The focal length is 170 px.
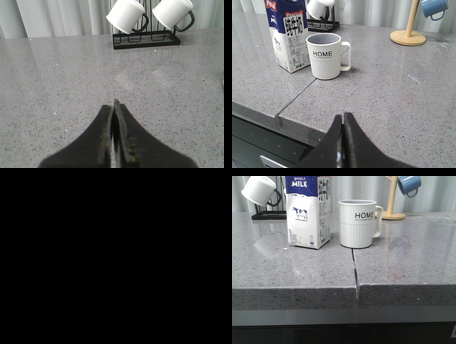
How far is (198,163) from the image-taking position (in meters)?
0.23

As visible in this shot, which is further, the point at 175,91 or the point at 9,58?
the point at 9,58

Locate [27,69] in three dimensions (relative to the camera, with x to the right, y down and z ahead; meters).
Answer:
(-0.244, -0.020, 0.499)

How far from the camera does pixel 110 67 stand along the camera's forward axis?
0.48 m

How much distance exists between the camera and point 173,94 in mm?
355

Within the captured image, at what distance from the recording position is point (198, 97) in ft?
1.12

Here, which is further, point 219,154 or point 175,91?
point 175,91

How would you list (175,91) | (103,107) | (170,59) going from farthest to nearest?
(170,59)
(175,91)
(103,107)

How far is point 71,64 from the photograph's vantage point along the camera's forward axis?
0.51 m

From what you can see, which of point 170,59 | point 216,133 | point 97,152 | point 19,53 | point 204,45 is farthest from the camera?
point 19,53

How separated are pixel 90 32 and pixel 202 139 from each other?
2.029 feet

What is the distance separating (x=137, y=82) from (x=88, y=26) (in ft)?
1.46

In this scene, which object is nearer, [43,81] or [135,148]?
[135,148]

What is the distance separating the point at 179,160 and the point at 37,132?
0.931ft

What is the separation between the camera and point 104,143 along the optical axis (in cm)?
7.1

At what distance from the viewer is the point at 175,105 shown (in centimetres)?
32.7

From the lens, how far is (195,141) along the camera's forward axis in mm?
255

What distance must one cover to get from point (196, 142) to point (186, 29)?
14.98 inches

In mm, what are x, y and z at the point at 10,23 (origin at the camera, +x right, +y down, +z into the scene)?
(-439, -224, 742)

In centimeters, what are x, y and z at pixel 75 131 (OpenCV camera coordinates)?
(-6.2, 9.3, 28.6)

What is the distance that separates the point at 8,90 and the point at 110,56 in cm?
28.9

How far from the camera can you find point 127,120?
94 mm

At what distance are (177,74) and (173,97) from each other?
9.6 centimetres
